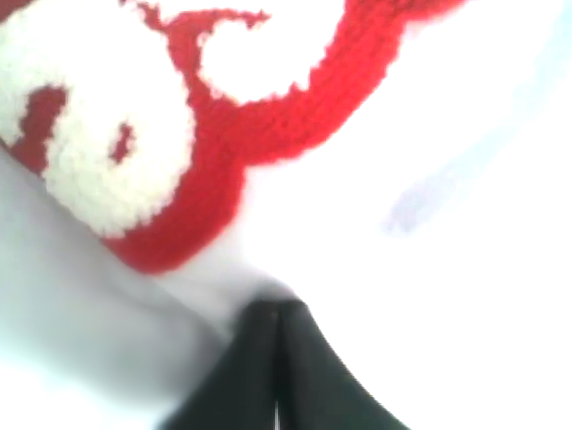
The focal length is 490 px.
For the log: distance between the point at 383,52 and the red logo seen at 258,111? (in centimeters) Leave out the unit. 2.8
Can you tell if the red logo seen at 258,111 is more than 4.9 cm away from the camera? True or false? True.
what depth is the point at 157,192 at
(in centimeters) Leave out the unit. 10.5
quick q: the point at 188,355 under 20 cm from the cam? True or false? True.
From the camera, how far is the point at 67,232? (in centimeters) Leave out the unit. 11.1
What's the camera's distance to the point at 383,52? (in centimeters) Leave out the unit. 10.0
